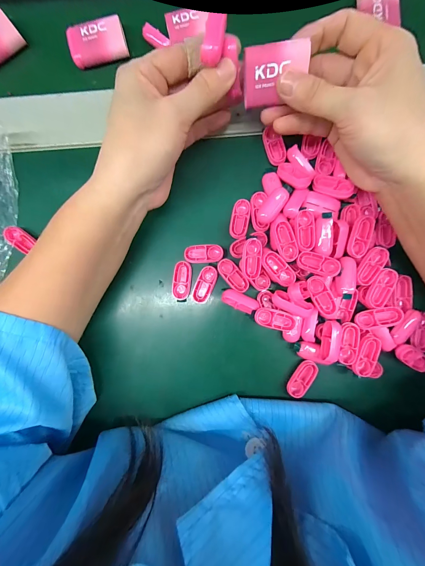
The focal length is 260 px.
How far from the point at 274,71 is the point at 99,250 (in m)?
0.168

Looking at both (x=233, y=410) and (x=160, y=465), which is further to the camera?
(x=233, y=410)

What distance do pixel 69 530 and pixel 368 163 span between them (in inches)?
10.83

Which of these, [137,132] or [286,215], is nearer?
[137,132]

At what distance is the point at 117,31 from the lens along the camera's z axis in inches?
9.06

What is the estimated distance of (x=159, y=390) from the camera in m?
0.234

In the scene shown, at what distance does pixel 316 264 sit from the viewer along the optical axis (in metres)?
0.214

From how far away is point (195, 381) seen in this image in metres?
0.239

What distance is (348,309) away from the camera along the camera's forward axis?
0.225 m

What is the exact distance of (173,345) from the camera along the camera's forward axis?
239mm

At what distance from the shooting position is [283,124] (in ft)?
0.634

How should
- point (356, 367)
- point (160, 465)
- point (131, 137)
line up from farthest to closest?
point (356, 367) > point (160, 465) > point (131, 137)

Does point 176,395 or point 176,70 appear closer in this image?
point 176,70

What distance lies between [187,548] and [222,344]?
13.8cm

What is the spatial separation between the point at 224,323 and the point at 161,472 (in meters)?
0.124

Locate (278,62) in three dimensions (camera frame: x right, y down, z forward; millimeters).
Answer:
(43, -143, 167)

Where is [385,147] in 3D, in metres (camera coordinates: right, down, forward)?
(0.104, -0.082, 0.156)

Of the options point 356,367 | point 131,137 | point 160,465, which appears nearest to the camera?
point 131,137

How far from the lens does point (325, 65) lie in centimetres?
18.2

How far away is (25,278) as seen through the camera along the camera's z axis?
0.173 meters

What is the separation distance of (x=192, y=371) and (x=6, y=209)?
227 mm

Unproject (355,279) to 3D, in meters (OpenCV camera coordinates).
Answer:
(0.118, -0.003, 0.214)

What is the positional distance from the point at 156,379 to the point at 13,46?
336mm
